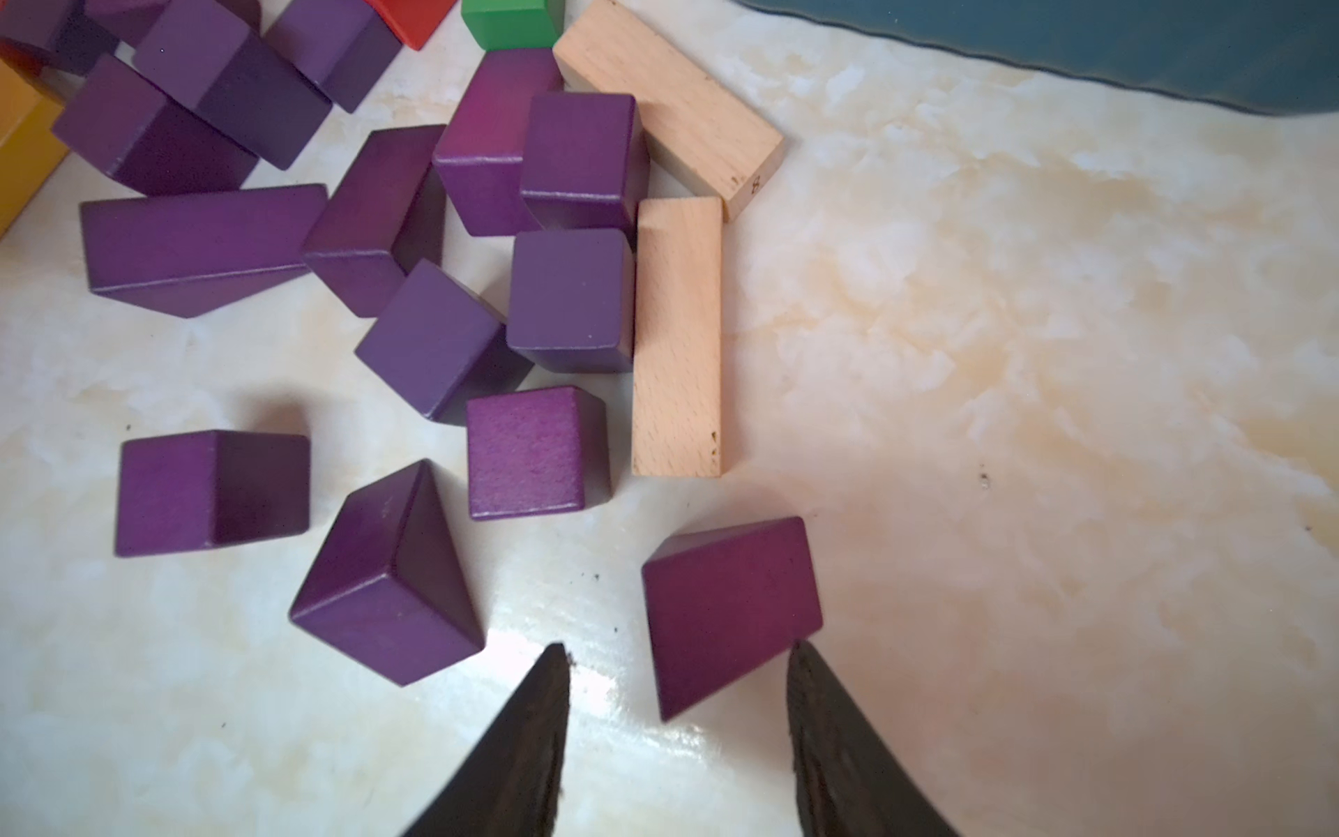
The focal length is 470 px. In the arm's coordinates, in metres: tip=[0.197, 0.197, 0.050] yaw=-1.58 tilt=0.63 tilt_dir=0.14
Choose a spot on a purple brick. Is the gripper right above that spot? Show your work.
Purple brick: at (383, 602)
Where the gripper would land: (675, 669)
Offset right in the image ≈ -0.077 m
Offset up in the image ≈ 0.005 m
Image right, in the arm's axes = (cos(yaw), sin(yaw)) = (cos(-1.58), sin(-1.58)) = (-0.009, -1.000)
Image up, in the arm's axes = (-sin(yaw), cos(yaw)) = (1.000, -0.009)
Move = offset right × image right + offset up × image up = -0.077 × (-0.009, -1.000) + 0.005 × (1.000, -0.009) = (0.006, 0.077) m
Goal = tip + move = (0.197, 0.197) + (0.006, 0.077) = (0.203, 0.274) m
Length of the move = √(0.006² + 0.077²) = 0.077 m
Lined up (within 0.02 m)? 0.077 ≥ 0.02, so no
